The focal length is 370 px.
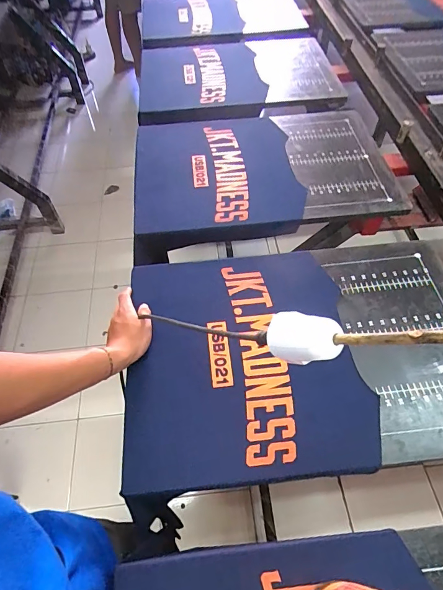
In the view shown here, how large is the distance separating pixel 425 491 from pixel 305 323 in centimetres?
134.7

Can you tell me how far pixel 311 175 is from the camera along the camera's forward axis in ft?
2.951

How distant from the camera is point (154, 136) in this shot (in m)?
1.016

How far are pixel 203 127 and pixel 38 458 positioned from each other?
4.528 feet

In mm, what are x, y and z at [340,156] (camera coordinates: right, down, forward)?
(296, -343, 919)

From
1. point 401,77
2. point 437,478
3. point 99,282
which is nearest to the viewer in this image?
point 401,77

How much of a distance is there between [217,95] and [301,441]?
979 mm

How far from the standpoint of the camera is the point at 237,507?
1287 mm

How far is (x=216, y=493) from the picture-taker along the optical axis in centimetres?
131.5

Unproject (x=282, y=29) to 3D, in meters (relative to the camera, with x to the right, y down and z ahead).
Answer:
(0.246, -1.071, 1.494)

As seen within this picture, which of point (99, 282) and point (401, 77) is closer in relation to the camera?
point (401, 77)

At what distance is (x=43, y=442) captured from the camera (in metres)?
1.494

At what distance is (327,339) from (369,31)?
4.728ft

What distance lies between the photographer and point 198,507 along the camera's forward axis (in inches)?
51.44

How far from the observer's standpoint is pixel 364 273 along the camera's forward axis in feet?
2.327

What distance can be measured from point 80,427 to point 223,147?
1210 millimetres

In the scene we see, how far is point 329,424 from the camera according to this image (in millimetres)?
555

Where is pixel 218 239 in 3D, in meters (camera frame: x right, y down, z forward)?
(-0.006, -0.124, 0.828)

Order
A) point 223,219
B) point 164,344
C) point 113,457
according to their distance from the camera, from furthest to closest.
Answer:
point 113,457
point 223,219
point 164,344

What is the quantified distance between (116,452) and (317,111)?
55.59 inches

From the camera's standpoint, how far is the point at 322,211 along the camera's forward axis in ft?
2.643

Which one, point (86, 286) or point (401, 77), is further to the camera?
point (86, 286)

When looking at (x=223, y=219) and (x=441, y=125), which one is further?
(x=441, y=125)
